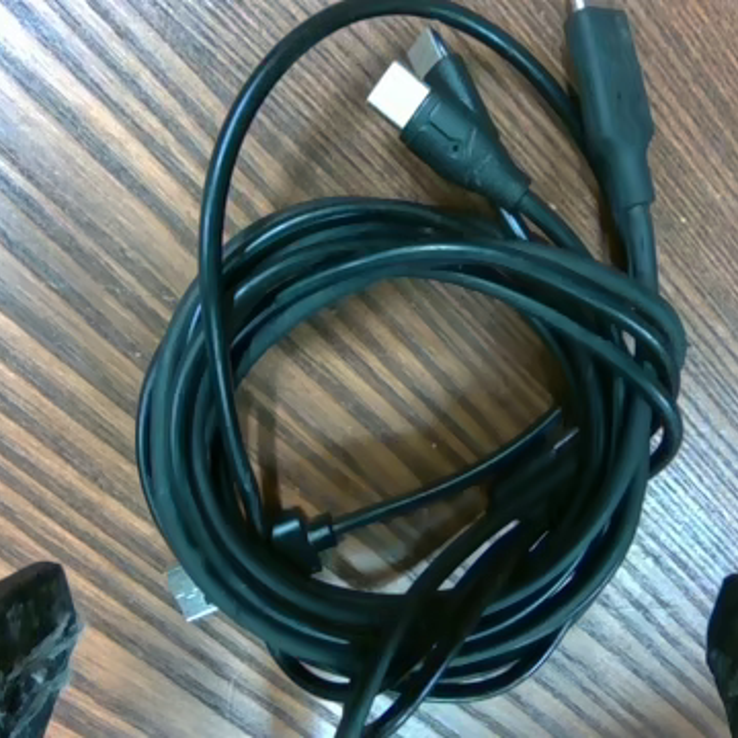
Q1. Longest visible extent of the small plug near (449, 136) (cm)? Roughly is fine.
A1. 3 cm

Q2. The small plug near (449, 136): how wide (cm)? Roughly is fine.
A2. 1 cm

